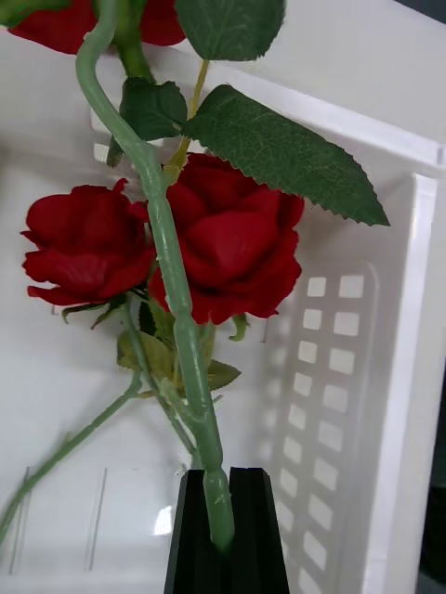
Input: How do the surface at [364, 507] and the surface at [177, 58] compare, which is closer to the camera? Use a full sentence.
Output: Of the surface at [177, 58] and the surface at [364, 507], the one nearer the lens is the surface at [177, 58].
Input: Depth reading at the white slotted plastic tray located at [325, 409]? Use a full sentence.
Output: The estimated depth of the white slotted plastic tray located at [325, 409] from the camera is 10.0 inches.
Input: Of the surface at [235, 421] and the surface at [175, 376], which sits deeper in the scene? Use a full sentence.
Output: Of the surface at [235, 421] and the surface at [175, 376], the one farther from the camera is the surface at [235, 421].
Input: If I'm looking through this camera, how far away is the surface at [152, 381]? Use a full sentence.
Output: From where the picture was taken, the surface at [152, 381] is about 9.5 inches away.
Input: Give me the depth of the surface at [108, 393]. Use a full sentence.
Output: Along the camera's viewing axis, the surface at [108, 393] is 10.1 inches out.
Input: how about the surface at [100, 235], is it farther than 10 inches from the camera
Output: no
